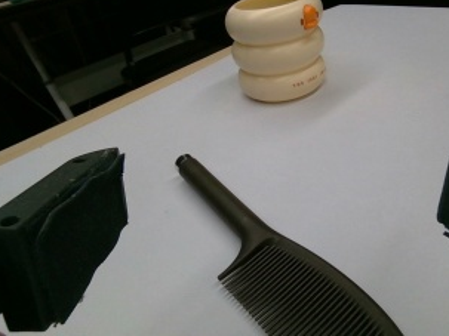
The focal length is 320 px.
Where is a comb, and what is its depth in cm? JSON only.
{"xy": [294, 276], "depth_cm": 17.8}
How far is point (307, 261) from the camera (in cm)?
18.1
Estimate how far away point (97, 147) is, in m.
0.350
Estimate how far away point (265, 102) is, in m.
0.367
